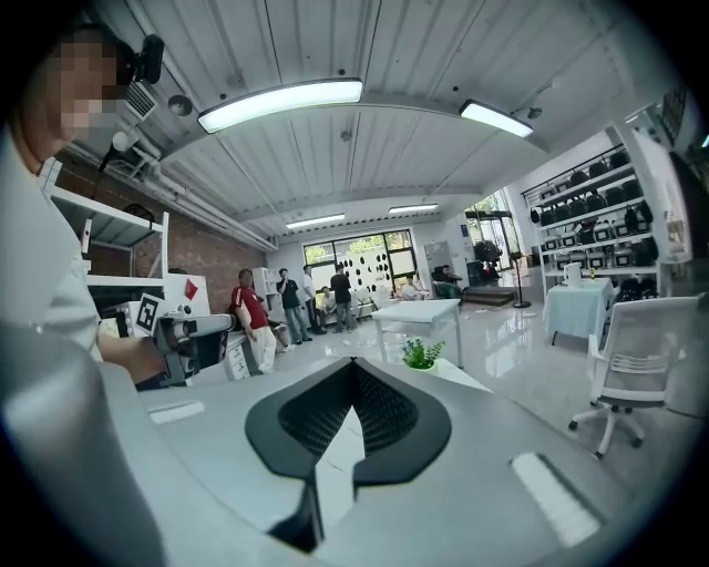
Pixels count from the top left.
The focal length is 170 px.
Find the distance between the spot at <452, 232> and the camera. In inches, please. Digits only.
197.3

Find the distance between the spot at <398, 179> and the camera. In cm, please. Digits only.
291.5

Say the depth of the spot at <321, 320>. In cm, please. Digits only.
448.1

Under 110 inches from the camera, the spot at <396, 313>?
Yes

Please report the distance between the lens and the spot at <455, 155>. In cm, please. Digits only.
221.1

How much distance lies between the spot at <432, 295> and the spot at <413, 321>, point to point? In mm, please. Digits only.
3539

